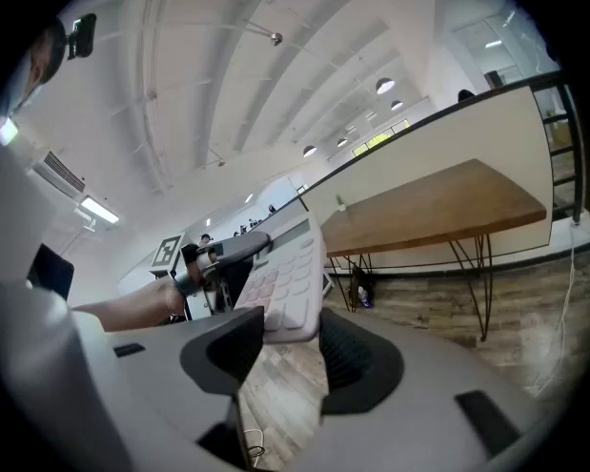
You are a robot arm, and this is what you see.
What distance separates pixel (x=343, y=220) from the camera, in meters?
0.831 m

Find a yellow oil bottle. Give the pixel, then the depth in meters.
yellow oil bottle not found

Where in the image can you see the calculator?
(x=287, y=279)

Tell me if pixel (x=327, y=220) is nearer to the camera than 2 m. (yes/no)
yes

